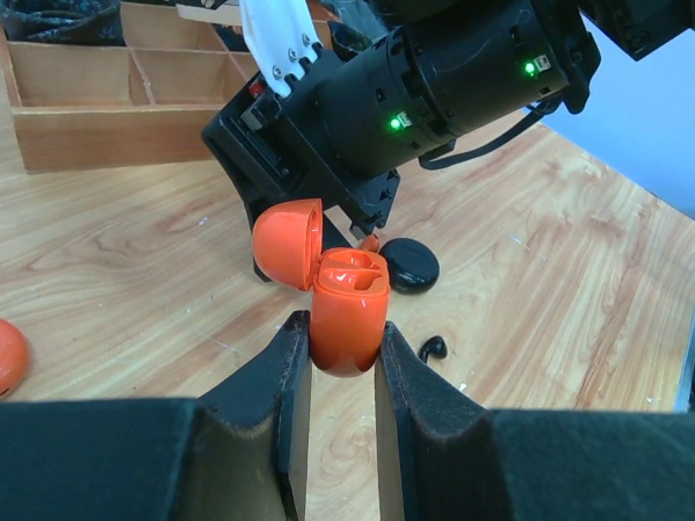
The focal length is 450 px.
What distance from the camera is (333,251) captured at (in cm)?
12.4

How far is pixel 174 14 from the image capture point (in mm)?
441

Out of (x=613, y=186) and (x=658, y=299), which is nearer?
(x=658, y=299)

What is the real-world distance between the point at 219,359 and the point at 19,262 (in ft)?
0.44

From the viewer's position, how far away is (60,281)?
0.27 meters

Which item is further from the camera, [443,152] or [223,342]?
[223,342]

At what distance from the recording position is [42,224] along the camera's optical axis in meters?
0.29

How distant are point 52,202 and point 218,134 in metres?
0.18

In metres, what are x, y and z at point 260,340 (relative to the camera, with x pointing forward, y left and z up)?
(0.282, 0.054, -0.050)

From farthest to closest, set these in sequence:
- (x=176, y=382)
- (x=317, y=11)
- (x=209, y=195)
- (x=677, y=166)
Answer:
(x=677, y=166) → (x=317, y=11) → (x=209, y=195) → (x=176, y=382)

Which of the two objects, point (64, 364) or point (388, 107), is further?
point (64, 364)

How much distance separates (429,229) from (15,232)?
31.0cm

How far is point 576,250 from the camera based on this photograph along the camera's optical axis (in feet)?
1.51

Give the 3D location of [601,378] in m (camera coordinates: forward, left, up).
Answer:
(0.347, -0.197, -0.092)

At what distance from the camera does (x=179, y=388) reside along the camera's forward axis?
246 millimetres

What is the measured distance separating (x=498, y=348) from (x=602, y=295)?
0.16 metres

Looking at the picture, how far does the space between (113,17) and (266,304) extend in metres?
0.26

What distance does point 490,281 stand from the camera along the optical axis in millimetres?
386

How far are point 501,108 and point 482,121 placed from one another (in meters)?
0.01

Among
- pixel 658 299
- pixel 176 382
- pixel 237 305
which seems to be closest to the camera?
pixel 176 382

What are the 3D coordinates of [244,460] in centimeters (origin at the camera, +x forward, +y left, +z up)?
(5.2, 1.2, -2.3)

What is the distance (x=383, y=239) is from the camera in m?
0.38

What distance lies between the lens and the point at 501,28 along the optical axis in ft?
0.55
